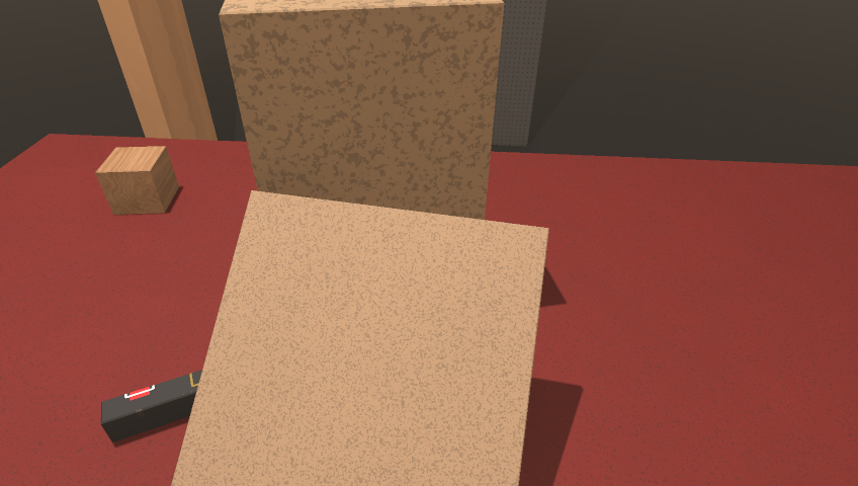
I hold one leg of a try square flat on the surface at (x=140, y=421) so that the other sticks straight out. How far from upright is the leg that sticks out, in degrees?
90
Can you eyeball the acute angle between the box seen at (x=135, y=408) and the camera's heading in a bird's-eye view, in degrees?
64
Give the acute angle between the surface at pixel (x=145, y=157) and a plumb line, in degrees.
90
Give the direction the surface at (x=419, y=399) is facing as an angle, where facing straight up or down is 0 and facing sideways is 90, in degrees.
37
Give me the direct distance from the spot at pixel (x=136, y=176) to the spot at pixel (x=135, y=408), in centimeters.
23
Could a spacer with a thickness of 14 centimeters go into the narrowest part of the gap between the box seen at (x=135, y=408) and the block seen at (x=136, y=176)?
yes
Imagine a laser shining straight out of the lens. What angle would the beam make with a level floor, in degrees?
38
